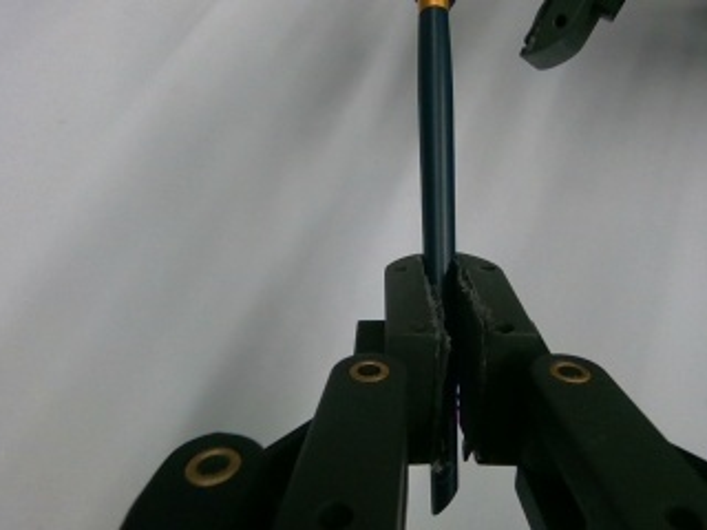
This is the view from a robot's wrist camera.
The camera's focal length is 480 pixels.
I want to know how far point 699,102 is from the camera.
24.2 centimeters.
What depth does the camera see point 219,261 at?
19.5 centimeters.
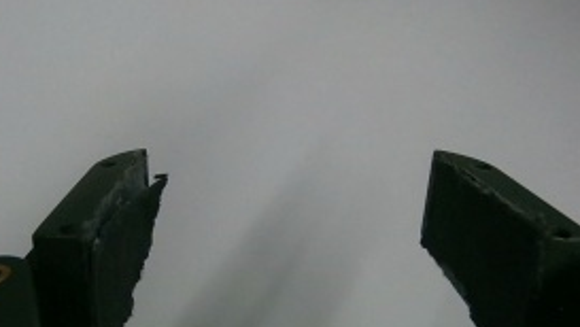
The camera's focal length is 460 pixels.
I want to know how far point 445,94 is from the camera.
23.1 centimeters.
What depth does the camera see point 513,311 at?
7.9 centimeters.
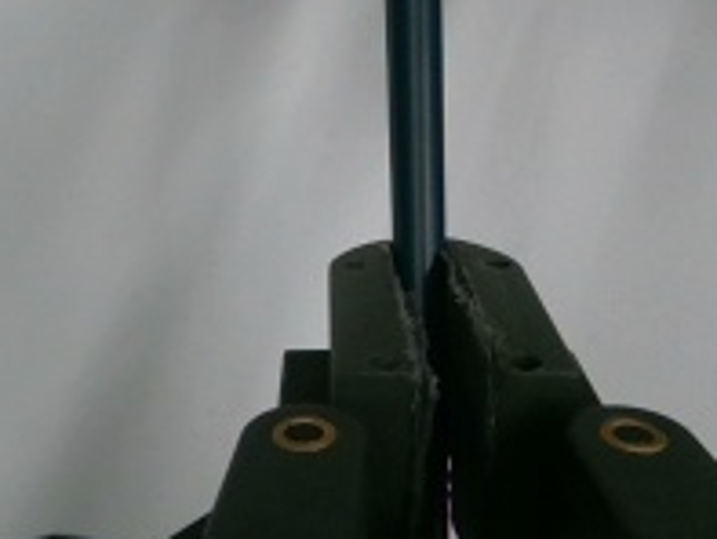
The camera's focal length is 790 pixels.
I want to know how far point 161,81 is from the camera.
19.9 centimeters.
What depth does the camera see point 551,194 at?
20.7 centimeters.
